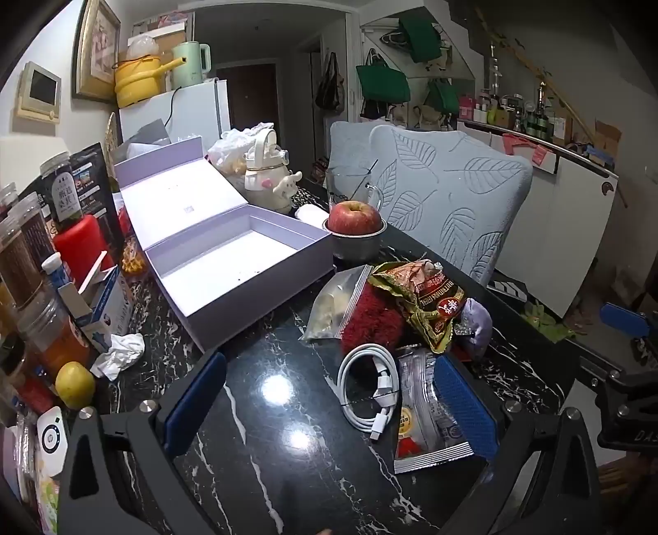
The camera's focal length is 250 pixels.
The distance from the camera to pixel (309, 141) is 118.0 inches.
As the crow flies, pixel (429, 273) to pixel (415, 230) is 14.1 inches.
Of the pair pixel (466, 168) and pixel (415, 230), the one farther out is pixel (415, 230).
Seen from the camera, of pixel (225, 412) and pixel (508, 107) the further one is pixel (508, 107).
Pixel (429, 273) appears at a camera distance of 9.0 inches.
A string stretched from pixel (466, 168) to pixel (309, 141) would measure 119.7 inches.
